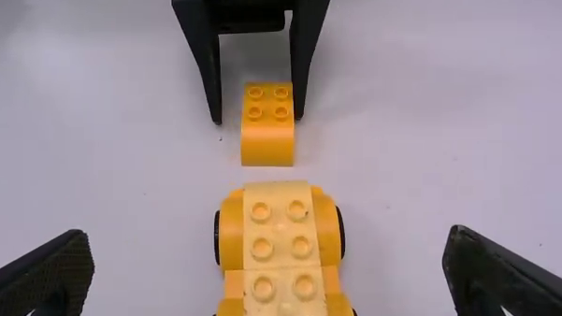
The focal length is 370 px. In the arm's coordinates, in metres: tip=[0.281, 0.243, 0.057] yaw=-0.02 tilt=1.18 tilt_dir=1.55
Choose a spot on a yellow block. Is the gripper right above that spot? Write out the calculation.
Yellow block: pixel (267, 112)
Where the gripper would land: (267, 305)
Offset right in the picture ≈ 0.002 m
Offset up in the picture ≈ 0.111 m
Picture right, in the arm's axes = (cos(yaw), sin(yaw)) = (cos(-0.02), sin(-0.02)) = (1.000, -0.020)
Picture up, in the arm's axes = (-sin(yaw), cos(yaw)) = (0.020, 1.000)
Move = offset right × picture right + offset up × picture up = 0.002 × (1.000, -0.020) + 0.111 × (0.020, 1.000) = (0.004, 0.111) m
Target = tip + move = (0.281, 0.243) + (0.004, 0.111) = (0.285, 0.354) m
Length of the move = √(0.004² + 0.111²) = 0.111 m
Lined up (within 0.02 m)? 0.111 ≥ 0.02, so no
